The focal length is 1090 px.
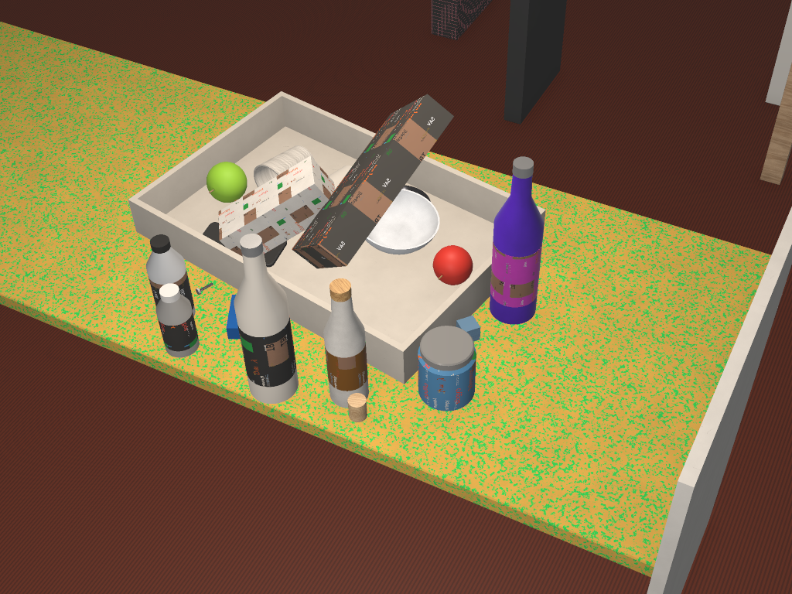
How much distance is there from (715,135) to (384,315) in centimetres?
200.5

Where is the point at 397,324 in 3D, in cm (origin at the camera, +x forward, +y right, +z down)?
(176.4, 0.2, 4.5)

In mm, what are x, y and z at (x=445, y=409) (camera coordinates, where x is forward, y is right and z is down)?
(1630, 74, 169)

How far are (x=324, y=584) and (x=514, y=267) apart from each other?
1.003 m

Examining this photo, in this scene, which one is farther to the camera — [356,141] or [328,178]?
[356,141]

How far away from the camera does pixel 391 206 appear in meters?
1.894

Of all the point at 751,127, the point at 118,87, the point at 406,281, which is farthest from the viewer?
the point at 751,127

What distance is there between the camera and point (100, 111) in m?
2.204

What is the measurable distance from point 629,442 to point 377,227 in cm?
57.5

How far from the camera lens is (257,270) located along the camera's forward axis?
1490 mm

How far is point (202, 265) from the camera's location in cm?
186.3

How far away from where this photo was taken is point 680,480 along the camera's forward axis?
1.292m

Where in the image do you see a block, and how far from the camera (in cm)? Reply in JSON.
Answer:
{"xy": [469, 326], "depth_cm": 172.1}

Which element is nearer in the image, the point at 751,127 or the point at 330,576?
the point at 330,576

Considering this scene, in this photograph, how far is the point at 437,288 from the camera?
1819 millimetres

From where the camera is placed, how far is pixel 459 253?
1.785 metres

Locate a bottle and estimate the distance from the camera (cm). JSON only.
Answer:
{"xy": [345, 346], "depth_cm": 155.0}

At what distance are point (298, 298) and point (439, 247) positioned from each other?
0.973 ft

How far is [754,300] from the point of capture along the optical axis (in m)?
1.498
